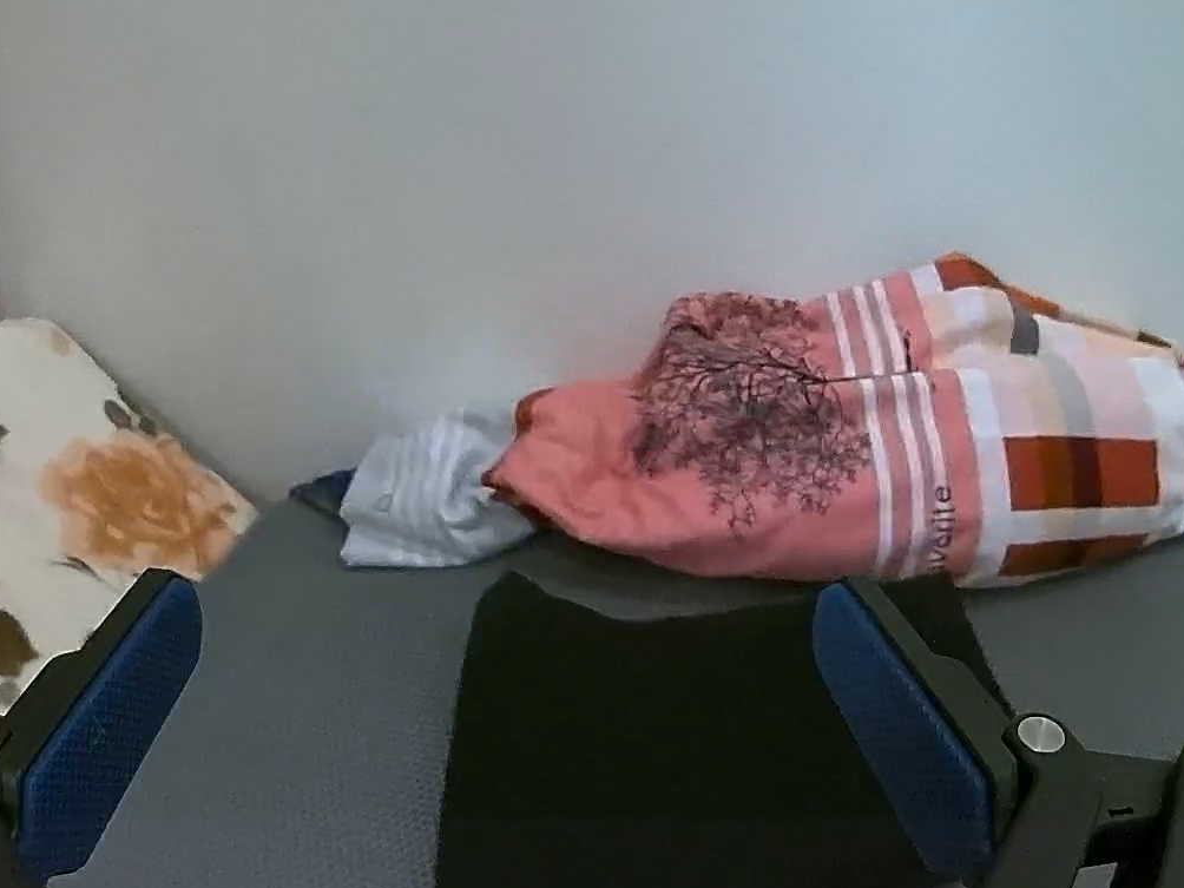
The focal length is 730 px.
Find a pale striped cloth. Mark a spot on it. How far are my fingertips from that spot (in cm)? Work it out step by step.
Where the fingertips would meet: pixel (501, 553), depth ~ 13.1 cm
Pale striped cloth: pixel (432, 498), depth ~ 53.8 cm
Ahead = object depth - fingertip depth = 53.8 - 13.1 = 40.7 cm
Right of the fingertips ~ -5.3 cm
Down from the fingertips ~ 6.6 cm
Straight-line distance = sqrt(ahead**2 + right**2 + down**2) = sqrt(40.7**2 + (-5.3)**2 + 6.6**2) = 41.6 cm
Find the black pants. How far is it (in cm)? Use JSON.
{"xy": [691, 769], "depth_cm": 30.6}
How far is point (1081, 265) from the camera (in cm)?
51.3
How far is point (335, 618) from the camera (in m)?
0.486
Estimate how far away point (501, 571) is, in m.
0.530
